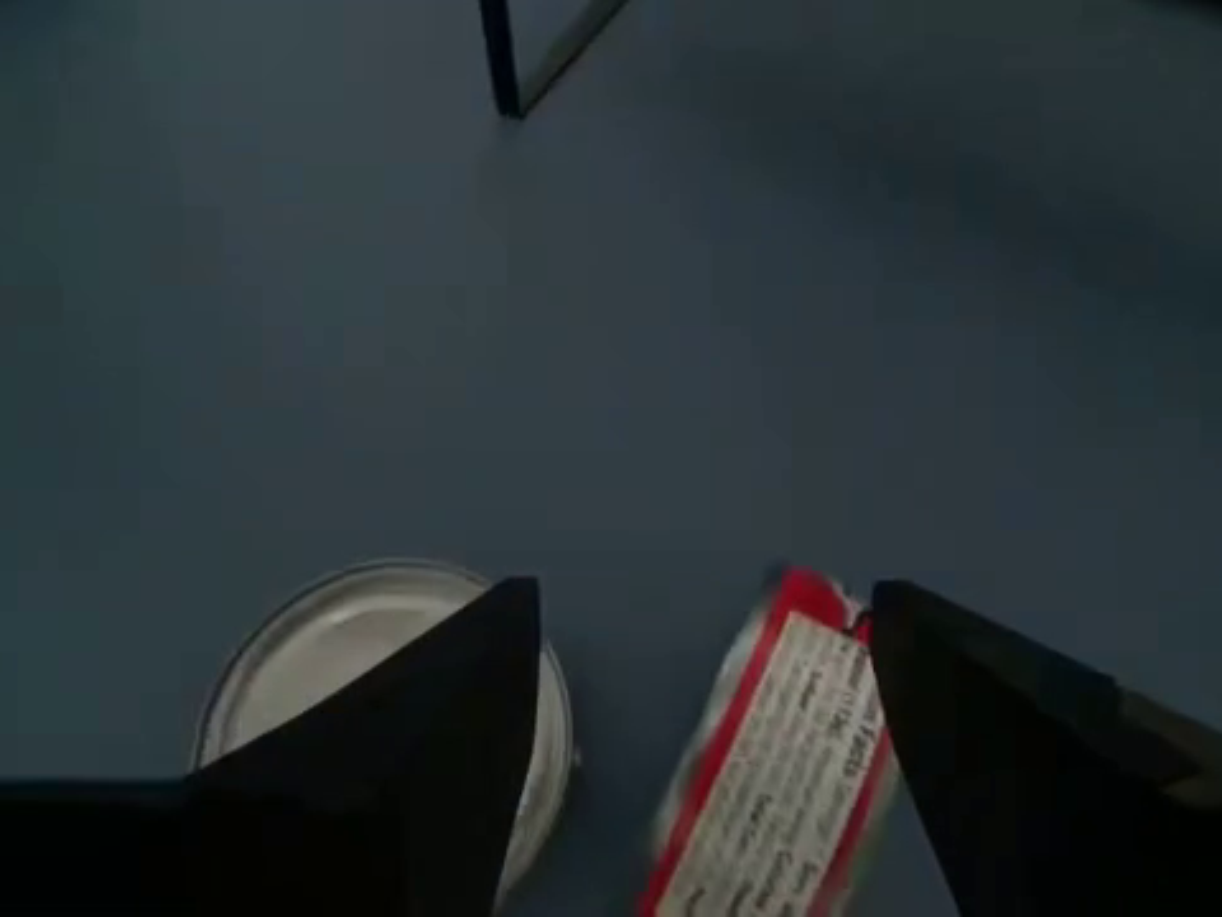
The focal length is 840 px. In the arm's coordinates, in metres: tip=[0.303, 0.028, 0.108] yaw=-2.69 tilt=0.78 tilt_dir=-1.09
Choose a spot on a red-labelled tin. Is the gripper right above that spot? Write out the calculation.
Red-labelled tin: at (777, 747)
Going straight down, the gripper lands at: (685, 721)
Gap right in the picture ≈ 0.012 m
Gap up in the picture ≈ -0.015 m
Picture right, in the arm's axes = (cos(yaw), sin(yaw)) = (cos(-2.69), sin(-2.69)) = (-0.900, -0.436)
Picture up, in the arm's axes = (-sin(yaw), cos(yaw)) = (0.436, -0.900)
Move = gap right · picture right + gap up · picture up = 0.012 · (-0.900, -0.436) + (-0.015) · (0.436, -0.900) = (-0.017, 0.008) m
Goal = tip + move = (0.303, 0.028) + (-0.017, 0.008) = (0.286, 0.036) m
Distance to move = √((-0.017)² + 0.008²) = 0.019 m
Lined up (within 0.02 m)? 0.019 < 0.02, so yes
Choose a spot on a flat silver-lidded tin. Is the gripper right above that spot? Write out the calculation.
Flat silver-lidded tin: at (342, 645)
Going straight down, the gripper lands at: (685, 721)
Gap right in the picture ≈ -0.083 m
Gap up in the picture ≈ 0.012 m
Picture right, in the arm's axes = (cos(yaw), sin(yaw)) = (cos(-2.69), sin(-2.69)) = (-0.900, -0.436)
Picture up, in the arm's axes = (-sin(yaw), cos(yaw)) = (0.436, -0.900)
Move = gap right · picture right + gap up · picture up = -0.083 · (-0.900, -0.436) + 0.012 · (0.436, -0.900) = (0.080, 0.025) m
Goal = tip + move = (0.303, 0.028) + (0.080, 0.025) = (0.383, 0.053) m
Distance to move = √(0.080² + 0.025²) = 0.084 m
Lined up (within 0.02 m)? 0.084 ≥ 0.02, so no
